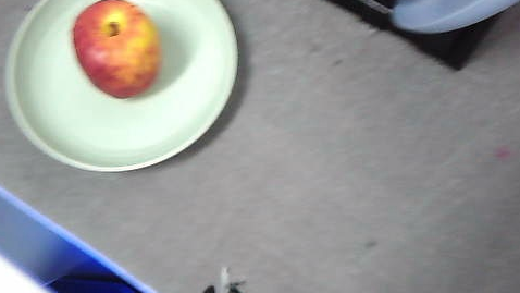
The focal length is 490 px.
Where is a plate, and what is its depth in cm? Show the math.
Position in the image: (122, 135)
Opposite edges: (7, 66), (235, 66)
Span in the image = 235 - 7 = 228 px
Actual span: about 20.1 cm
Depth = focal length * actual span / span in the image = 490 * 20.1 / 228 = 43.2 cm
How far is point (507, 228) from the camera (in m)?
0.40
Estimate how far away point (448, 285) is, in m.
0.39
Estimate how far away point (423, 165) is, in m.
0.41
